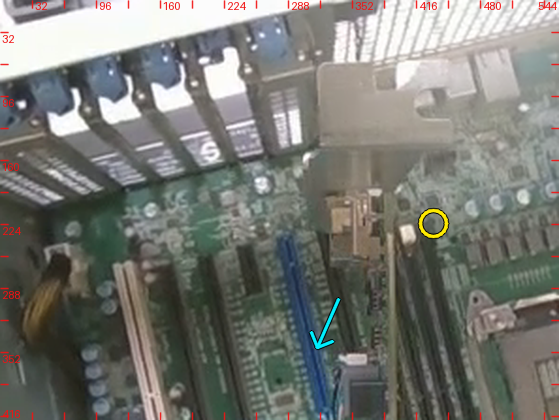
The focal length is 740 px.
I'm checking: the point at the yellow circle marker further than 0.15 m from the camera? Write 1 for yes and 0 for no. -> 1
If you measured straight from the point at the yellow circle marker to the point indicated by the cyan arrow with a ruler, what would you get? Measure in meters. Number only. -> 0.087
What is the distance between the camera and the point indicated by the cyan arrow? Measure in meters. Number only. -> 0.361
